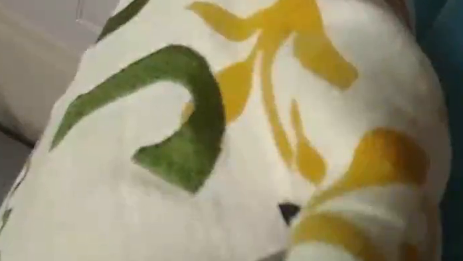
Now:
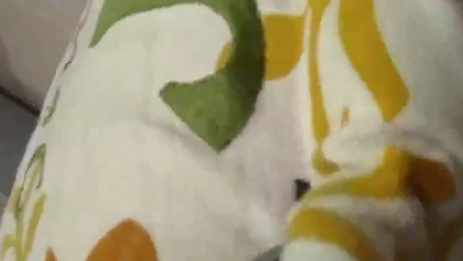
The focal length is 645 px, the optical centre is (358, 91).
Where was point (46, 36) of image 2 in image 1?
[35, 69]
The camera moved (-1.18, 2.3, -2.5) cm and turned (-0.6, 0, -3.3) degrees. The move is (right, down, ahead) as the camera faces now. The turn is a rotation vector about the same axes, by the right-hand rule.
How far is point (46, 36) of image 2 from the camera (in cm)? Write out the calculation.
Same point in image 1: (35, 69)
Lens distortion: too large to triangulate
Depth ≈ 177.8 cm
